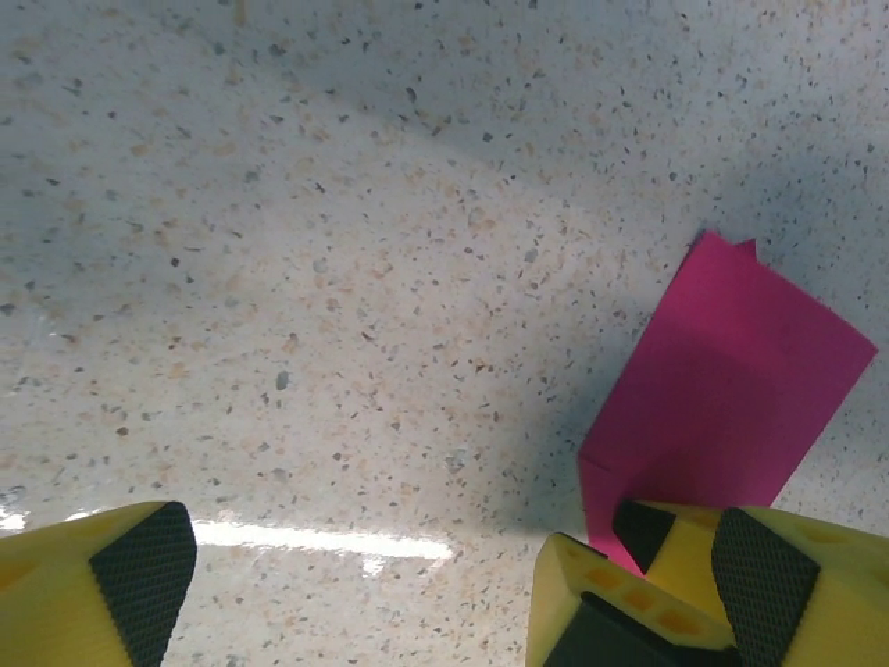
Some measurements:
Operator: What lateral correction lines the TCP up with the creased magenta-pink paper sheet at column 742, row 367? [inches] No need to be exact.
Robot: 5 right
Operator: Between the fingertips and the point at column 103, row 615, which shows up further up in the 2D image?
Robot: the fingertips
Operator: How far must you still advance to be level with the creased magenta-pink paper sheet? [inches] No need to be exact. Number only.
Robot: 5
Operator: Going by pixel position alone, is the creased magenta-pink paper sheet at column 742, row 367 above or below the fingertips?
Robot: above
